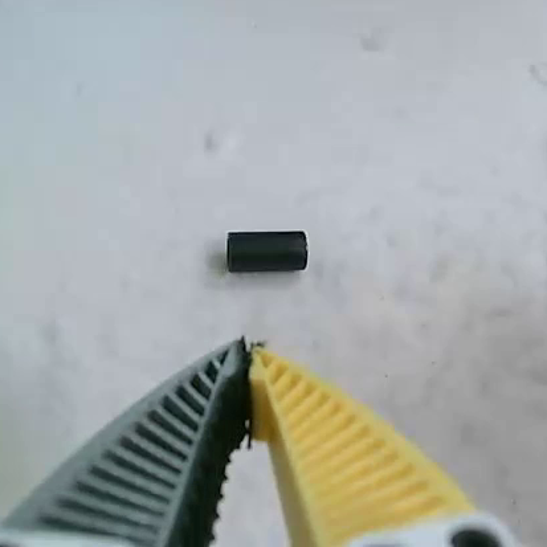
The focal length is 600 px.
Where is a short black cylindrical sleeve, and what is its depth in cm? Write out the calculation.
Position in the image: (268, 250)
Edge pixels: (227, 251), (307, 251)
Span in the image = 307 - 227 = 80 px
Physical span ≈ 3.6 cm
Depth = focal length × physical span / span in the image = 600 × 3.6 / 80 = 27.0 cm
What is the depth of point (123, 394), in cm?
23.8
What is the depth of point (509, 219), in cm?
31.3
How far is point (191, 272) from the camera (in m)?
0.28
